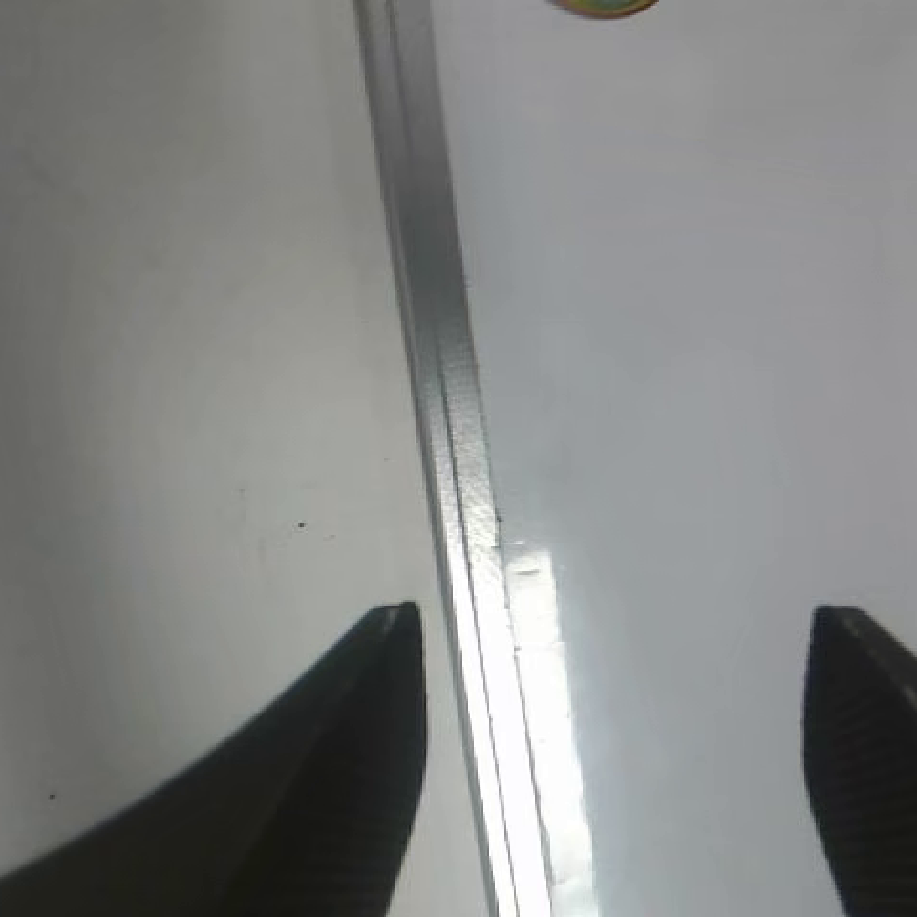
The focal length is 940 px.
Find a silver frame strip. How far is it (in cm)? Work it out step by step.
Pixel: (398, 29)
Opposite edges: (425, 462), (488, 453)
Apparent size = √((488 - 425)² + (462 - 453)²) = 64 px
True size ≈ 1.8 cm
Depth = focal length × true size / apparent size = 940 × 1.8 / 64 = 26.4 cm
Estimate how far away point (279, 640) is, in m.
0.273
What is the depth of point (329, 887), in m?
0.083
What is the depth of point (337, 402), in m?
0.269
